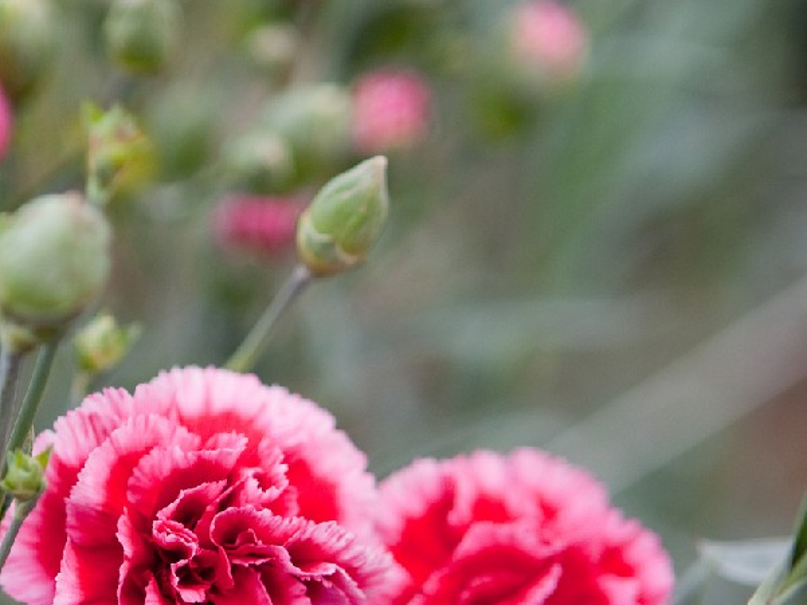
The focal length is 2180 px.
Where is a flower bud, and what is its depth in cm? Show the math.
Pixel: (46, 266)
Endpoints: (10, 348), (78, 195)
Span in the image = √((78 − 10)² + (348 − 195)²) = 167 px
Real span ≈ 1.6 cm
Distance from the camera = focal length × real span / span in the image = 2180 × 1.6 / 167 = 20.9 cm
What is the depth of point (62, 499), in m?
0.222
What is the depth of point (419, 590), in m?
0.235
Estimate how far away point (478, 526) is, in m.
0.236
